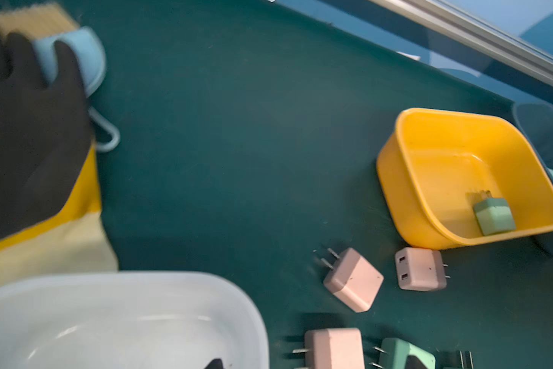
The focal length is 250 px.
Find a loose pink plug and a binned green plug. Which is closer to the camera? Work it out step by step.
Loose pink plug: pixel (333, 357), depth ≈ 20.2 cm
Binned green plug: pixel (494, 215), depth ≈ 32.9 cm
Comparison: 20.2 < 32.9
Answer: loose pink plug
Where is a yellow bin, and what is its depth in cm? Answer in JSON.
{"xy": [389, 182], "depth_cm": 29.2}
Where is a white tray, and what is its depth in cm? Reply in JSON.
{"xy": [152, 284], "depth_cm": 15.4}
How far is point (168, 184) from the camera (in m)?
0.233
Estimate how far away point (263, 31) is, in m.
0.349
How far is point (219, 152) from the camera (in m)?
0.260
